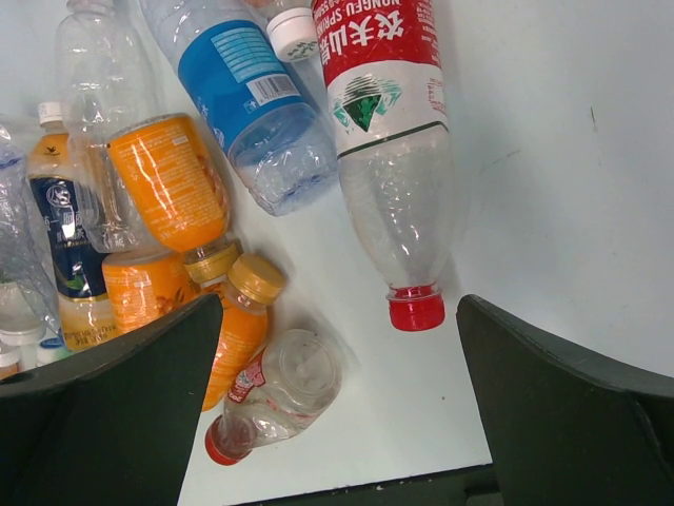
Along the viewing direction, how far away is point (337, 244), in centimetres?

That's 29 centimetres.

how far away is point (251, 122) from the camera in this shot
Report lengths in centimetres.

23 centimetres from the camera.

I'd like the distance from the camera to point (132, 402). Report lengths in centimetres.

9 centimetres, roughly.

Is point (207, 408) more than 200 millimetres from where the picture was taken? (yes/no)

Yes.

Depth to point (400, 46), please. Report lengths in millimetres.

I'd estimate 193 millimetres.

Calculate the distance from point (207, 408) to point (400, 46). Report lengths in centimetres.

Around 27 centimetres.

